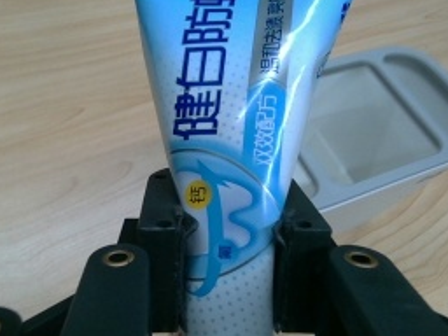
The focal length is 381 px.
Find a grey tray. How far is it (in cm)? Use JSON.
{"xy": [387, 125], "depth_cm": 21.5}
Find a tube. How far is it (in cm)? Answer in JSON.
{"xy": [238, 125], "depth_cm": 8.0}
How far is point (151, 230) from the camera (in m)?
0.078
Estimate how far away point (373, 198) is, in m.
0.188
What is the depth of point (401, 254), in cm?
28.5
